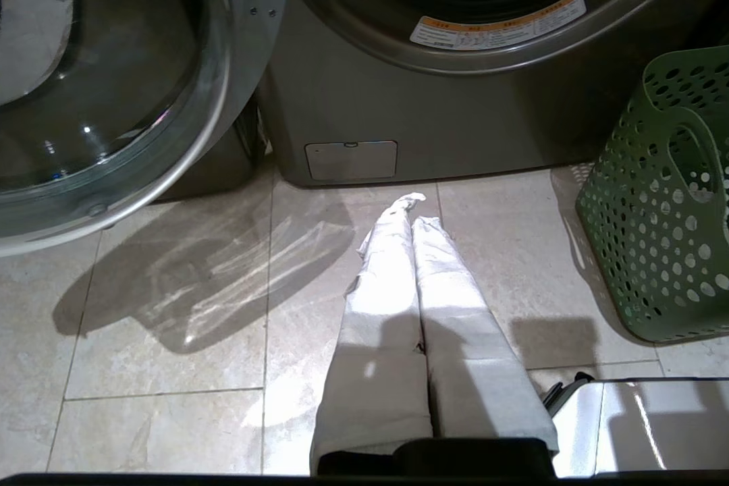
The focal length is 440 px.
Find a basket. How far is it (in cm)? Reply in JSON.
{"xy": [700, 222], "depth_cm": 52.9}
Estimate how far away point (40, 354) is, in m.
0.758
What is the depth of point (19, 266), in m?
0.832
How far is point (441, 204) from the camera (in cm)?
88.5
